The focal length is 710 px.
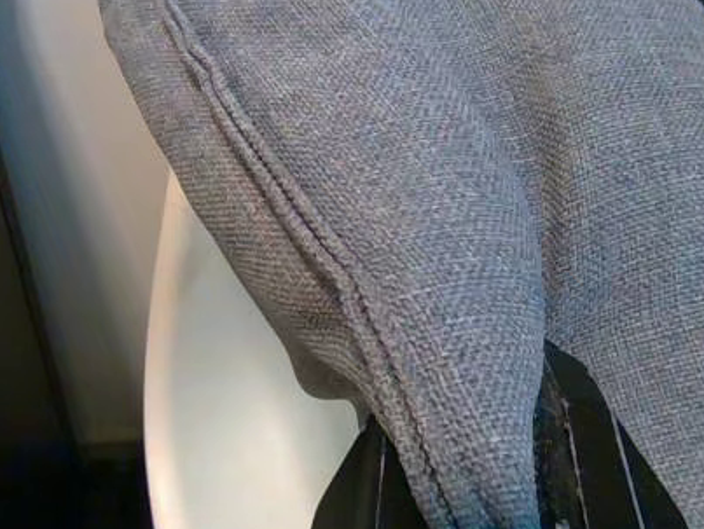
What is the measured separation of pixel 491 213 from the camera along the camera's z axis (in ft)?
0.298

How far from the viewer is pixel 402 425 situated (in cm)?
7.3

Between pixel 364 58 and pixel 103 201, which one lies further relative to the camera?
pixel 103 201

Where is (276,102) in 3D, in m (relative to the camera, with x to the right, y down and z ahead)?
(-0.011, -0.024, 0.106)

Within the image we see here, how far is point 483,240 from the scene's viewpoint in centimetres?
8.7

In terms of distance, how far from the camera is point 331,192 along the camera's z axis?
0.093 meters

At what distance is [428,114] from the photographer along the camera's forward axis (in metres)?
0.100

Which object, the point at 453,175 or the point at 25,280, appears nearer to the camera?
the point at 453,175

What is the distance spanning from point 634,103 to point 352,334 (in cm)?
7.4

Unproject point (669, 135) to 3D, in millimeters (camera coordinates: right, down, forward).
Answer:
(56, -23, 121)

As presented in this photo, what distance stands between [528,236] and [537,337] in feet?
0.055

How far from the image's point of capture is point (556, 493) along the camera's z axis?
0.072 m

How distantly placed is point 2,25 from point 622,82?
574 mm

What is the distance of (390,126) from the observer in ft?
0.321

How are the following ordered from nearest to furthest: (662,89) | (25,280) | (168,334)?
(662,89), (168,334), (25,280)

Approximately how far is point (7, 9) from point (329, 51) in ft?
1.805

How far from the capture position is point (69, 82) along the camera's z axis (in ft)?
2.024

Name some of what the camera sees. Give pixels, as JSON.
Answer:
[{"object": "chair seat", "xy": [236, 474]}]
